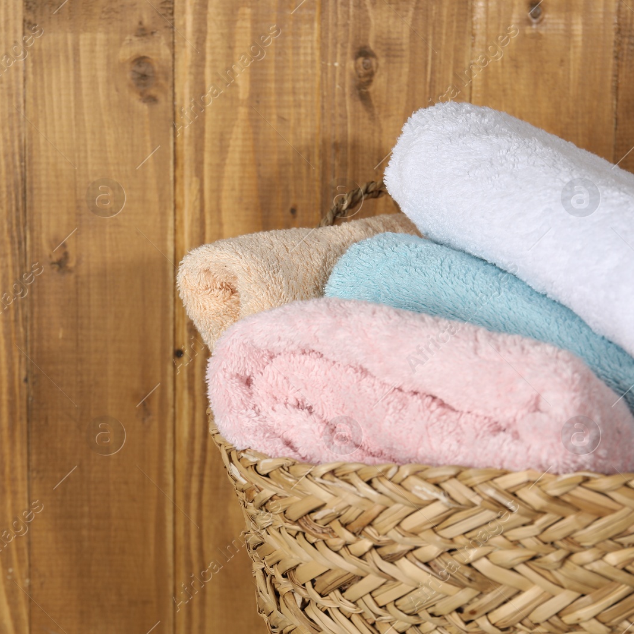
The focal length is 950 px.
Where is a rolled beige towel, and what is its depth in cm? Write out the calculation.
Position in the image: (267, 269)
Endpoints: (182, 301), (406, 218)
Size in pixels = sqrt((406 - 182)^2 + (301 - 218)^2) = 239 px
Physical size ≈ 14.7 cm
Depth = focal length * physical size / size in pixels = 950 * 14.7 / 239 = 58.4 cm
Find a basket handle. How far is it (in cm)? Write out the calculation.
Position in the image: (353, 201)
Endpoints: (317, 224), (382, 182)
Size in pixels = sqrt((382 - 317)^2 + (224 - 182)^2) = 77 px
Physical size ≈ 5.4 cm
Depth = focal length * physical size / size in pixels = 950 * 5.4 / 77 = 66.6 cm
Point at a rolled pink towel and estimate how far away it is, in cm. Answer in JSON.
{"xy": [413, 393], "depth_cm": 44.8}
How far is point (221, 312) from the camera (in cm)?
59.6
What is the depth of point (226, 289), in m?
0.593
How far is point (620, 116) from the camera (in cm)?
75.6
